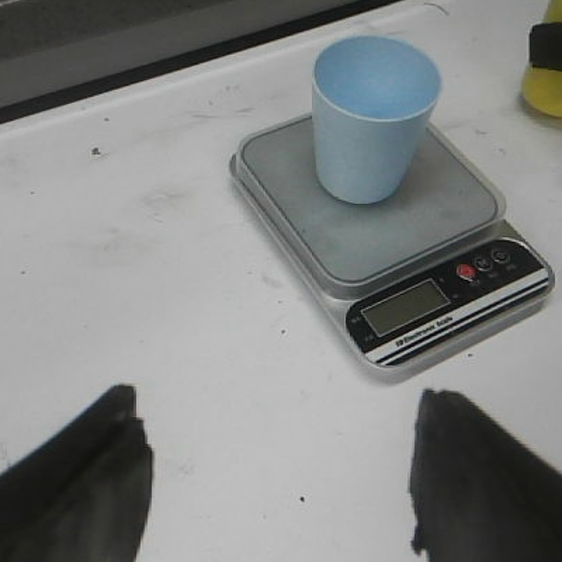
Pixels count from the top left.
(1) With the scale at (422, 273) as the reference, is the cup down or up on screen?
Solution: up
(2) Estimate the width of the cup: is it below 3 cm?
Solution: No.
